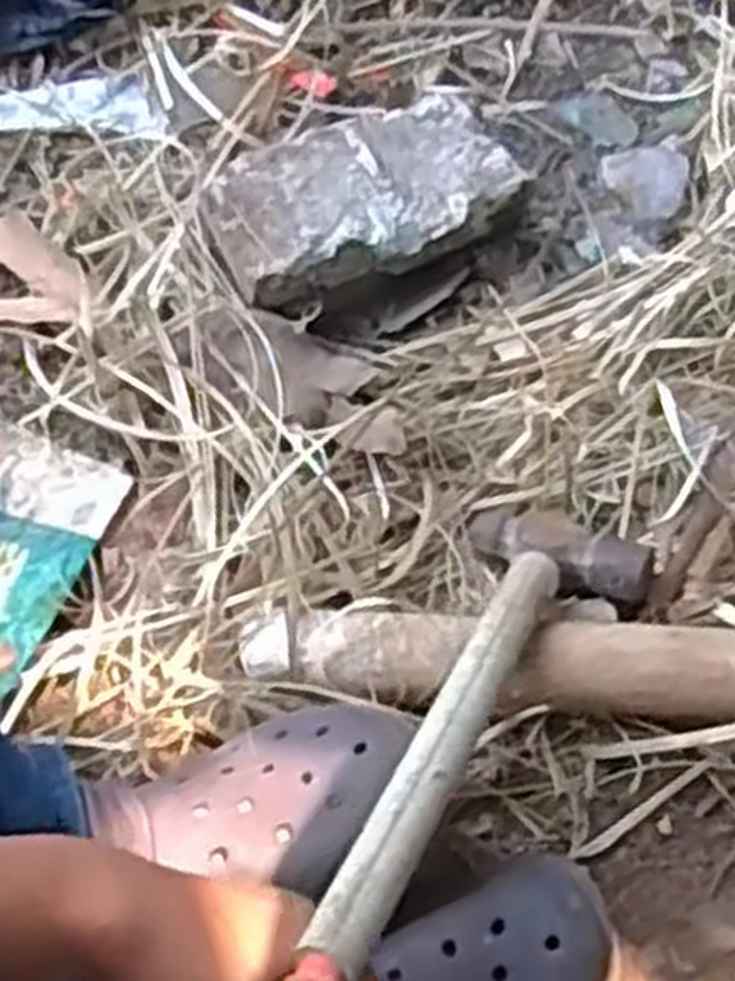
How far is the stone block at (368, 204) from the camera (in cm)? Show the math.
Edges: (222, 261), (503, 144)
Physical size: about 17.0 cm
Size in the image = sqrt((503 - 222)^2 + (261 - 144)^2) = 304 px
Focal length: about 1270 px
Depth = focal length * physical size / size in the image = 1270 * 17.0 / 304 = 71.0 cm
